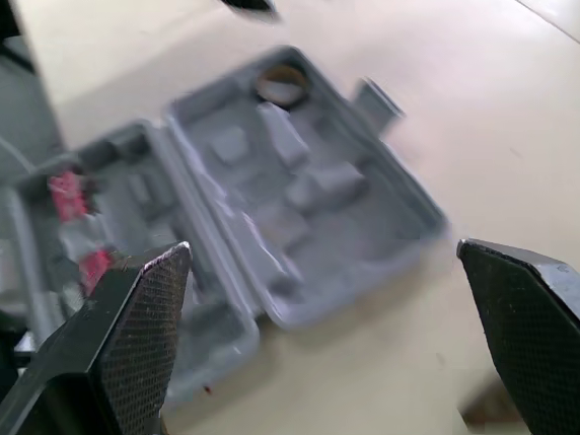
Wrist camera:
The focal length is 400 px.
how far past the spot at (540, 404) is the spot at (284, 209), depth-wise
Options: 0.104 m | 0.198 m
0.198 m

Now find how far the spot at (87, 262) is from the spot at (122, 204).
Options: 0.083 m | 0.050 m | 0.030 m
0.050 m

Is the spot at (323, 138) at less than 0.2 m from the camera?
Options: Yes | No
No

Measure how much further back the spot at (122, 204) is relative to the spot at (422, 301).
Options: 0.043 m | 0.131 m | 0.090 m | 0.062 m
0.062 m

How far is the spot at (87, 262) from me, looking through this camera?
Options: 0.259 m | 0.402 m | 0.625 m
0.259 m

Distance of the spot at (344, 205) from the lens?
Options: 0.267 m | 0.377 m
0.267 m

